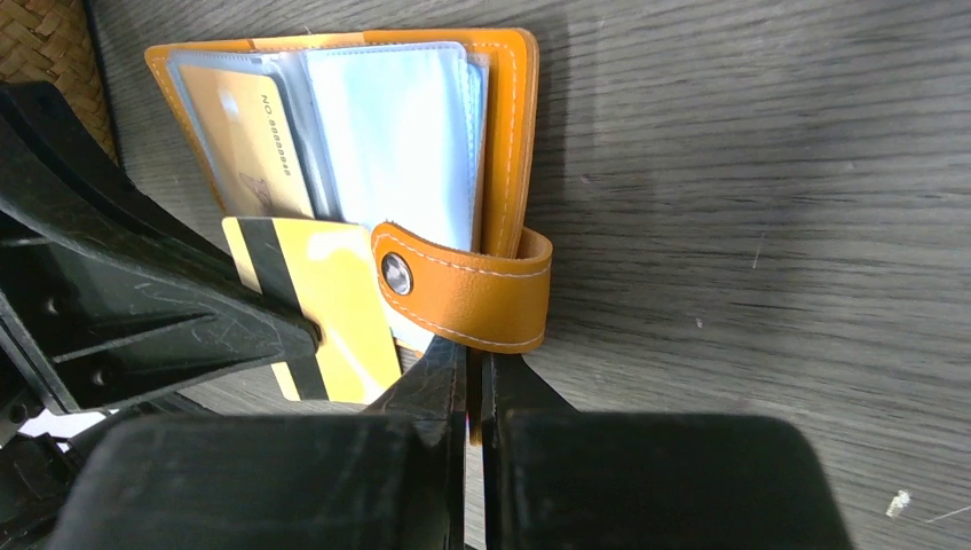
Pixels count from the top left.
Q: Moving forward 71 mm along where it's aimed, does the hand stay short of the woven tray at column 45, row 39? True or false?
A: true
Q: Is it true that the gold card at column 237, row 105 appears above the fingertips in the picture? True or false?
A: true
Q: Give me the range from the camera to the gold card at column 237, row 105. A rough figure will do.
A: 151 mm
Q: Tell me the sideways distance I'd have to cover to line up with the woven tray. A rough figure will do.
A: left by 178 mm
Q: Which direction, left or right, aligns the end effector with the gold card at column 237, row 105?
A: left
